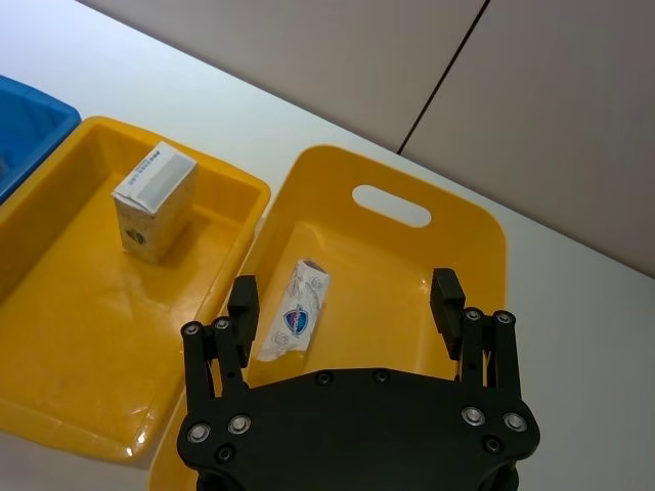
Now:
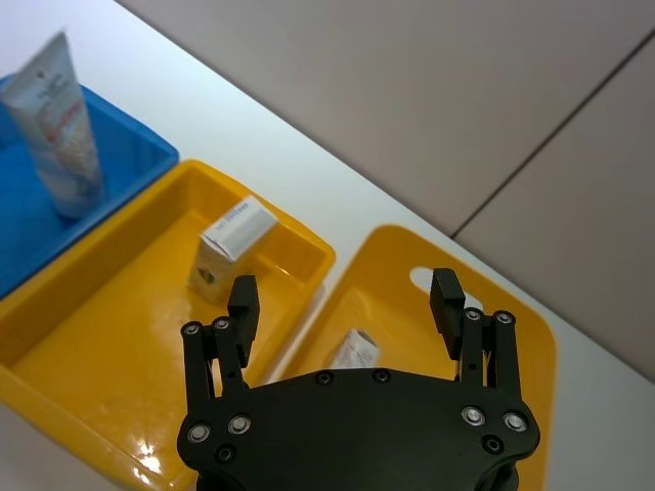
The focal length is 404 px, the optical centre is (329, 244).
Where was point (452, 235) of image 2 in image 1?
[398, 151]
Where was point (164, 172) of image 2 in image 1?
[65, 135]
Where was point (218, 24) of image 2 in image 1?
out of view
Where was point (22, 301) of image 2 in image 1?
out of view
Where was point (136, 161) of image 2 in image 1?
[35, 129]
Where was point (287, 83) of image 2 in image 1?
[190, 16]
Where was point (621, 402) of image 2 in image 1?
[579, 280]
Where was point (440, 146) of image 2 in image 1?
[363, 56]
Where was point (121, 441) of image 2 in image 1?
[86, 415]
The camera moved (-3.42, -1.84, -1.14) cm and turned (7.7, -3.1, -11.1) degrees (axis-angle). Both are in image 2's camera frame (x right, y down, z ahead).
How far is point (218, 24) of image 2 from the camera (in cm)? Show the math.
In image 1: out of view, so can't triangulate
Depth by eye ~ 52.5 cm
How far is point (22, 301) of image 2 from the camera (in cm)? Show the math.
In image 1: out of view, so can't triangulate
Depth by eye ~ 27.9 cm
